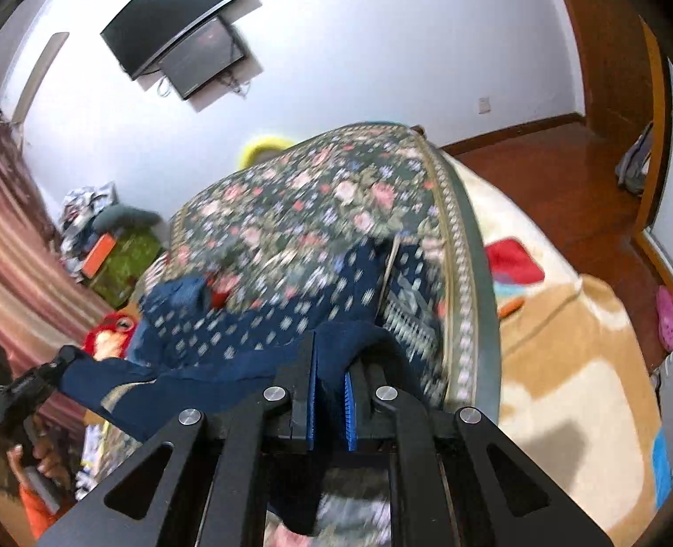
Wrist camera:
Q1. If I'm looking through this camera, how far away is the spot at column 118, row 271?
A1. Roughly 121.3 cm.

Q2. Can you tell how far the spot at column 414, row 342 is from the camera?
A2. Roughly 24.9 cm.

Q3. Estimate the camera's range to the spot at column 303, row 397.
A3. Roughly 7.4 cm.

Q4. Which sits closer to the camera, the spot at column 267, row 310 or the spot at column 327, row 155, in this frame?
A4. The spot at column 267, row 310.

